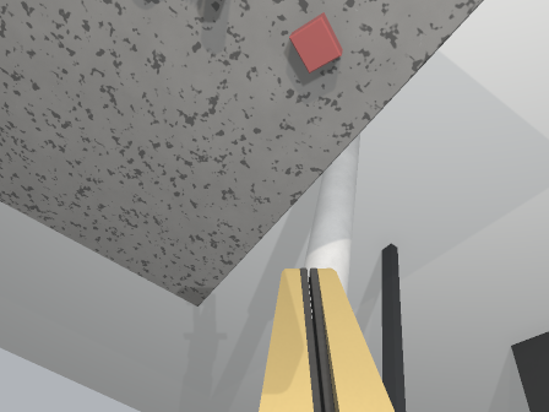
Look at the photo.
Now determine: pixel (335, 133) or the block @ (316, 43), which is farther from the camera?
pixel (335, 133)
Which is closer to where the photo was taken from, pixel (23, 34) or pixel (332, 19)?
pixel (332, 19)
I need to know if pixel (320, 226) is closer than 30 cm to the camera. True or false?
false
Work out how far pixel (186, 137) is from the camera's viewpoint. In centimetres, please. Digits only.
46.4
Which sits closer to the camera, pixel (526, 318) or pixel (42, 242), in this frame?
pixel (526, 318)
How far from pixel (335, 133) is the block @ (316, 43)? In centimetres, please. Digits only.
10.5
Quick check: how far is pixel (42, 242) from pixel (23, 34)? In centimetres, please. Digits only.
223.9
